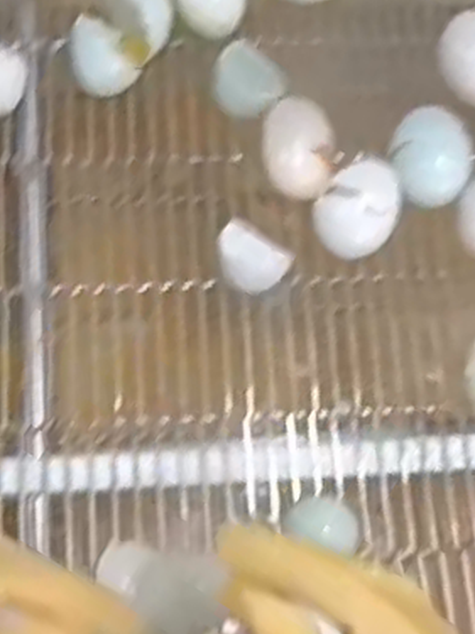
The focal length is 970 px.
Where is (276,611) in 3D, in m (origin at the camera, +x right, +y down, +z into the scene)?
(0.014, 0.109, 0.352)

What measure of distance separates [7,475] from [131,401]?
81 millimetres

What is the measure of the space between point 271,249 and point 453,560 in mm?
205

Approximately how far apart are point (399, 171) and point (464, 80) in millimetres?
86

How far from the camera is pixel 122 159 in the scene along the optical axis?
601 mm

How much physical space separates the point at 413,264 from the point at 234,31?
0.617ft

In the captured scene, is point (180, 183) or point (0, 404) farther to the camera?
point (180, 183)

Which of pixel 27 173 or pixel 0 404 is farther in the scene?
pixel 27 173

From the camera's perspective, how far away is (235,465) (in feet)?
1.80

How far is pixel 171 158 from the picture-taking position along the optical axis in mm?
601

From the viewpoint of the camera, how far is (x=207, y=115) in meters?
0.61

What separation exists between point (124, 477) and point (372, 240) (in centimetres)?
20.4

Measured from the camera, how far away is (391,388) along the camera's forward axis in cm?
57.0

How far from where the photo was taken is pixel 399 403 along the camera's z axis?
1.859 ft

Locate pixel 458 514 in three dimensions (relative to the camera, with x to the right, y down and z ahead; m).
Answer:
(0.126, 0.113, 0.551)

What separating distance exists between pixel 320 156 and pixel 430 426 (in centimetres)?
17.4

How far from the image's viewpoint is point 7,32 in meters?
0.64

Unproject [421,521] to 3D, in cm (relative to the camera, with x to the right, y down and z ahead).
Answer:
(10.4, 11.6, 54.6)

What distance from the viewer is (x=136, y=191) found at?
60.0 centimetres

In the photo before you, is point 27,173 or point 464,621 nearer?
point 464,621

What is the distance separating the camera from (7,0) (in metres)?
0.64
